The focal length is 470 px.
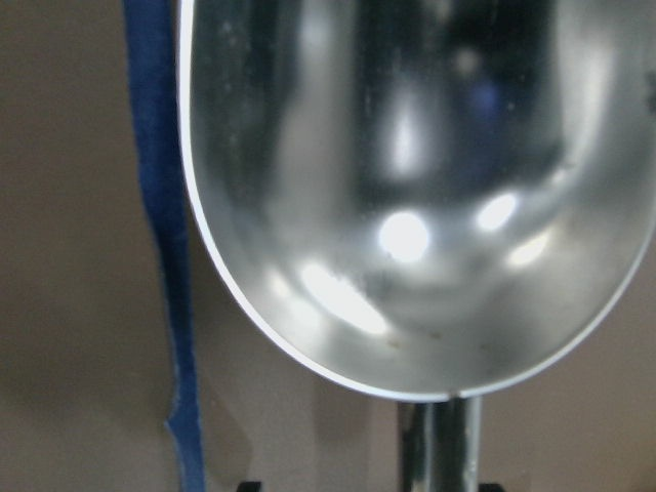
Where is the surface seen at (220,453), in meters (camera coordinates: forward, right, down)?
(0.145, -0.033, 0.064)

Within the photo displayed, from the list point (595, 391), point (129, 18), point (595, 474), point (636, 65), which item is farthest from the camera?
point (595, 474)

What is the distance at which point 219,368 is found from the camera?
0.135 m

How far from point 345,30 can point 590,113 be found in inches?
2.80

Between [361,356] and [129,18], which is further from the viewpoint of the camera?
[361,356]

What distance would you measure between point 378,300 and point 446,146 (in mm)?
48

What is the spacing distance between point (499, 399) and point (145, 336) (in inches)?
4.99

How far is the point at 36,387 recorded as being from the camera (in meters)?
0.121

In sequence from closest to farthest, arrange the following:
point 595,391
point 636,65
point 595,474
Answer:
point 636,65 < point 595,391 < point 595,474

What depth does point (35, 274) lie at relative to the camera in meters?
0.111

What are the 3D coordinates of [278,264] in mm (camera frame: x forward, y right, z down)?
(131, -14, 6)

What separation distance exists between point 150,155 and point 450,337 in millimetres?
91

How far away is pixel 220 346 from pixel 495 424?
11.2 cm

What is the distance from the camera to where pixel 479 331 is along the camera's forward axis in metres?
0.131

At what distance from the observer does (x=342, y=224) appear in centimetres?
13.5

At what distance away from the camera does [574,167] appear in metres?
0.132

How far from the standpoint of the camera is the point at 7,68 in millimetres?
95

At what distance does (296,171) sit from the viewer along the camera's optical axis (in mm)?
126

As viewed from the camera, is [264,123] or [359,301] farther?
[359,301]

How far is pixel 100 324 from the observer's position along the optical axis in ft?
0.393

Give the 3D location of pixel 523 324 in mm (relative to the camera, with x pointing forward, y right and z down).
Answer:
(135, 55, 23)

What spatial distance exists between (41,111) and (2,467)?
0.312 feet

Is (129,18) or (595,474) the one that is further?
(595,474)
